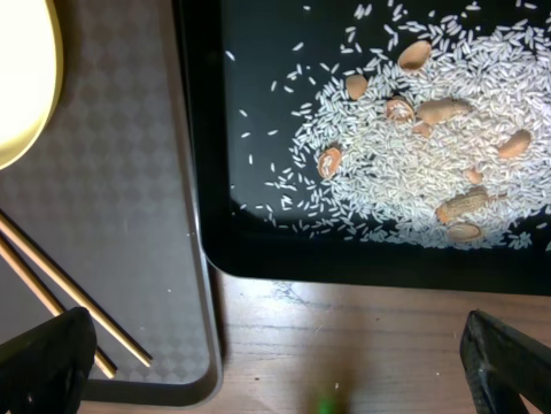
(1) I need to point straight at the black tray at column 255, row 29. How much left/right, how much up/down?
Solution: Left by 1.2 centimeters, then up by 7.4 centimeters.
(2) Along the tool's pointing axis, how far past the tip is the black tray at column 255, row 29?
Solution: 16.8 centimeters.
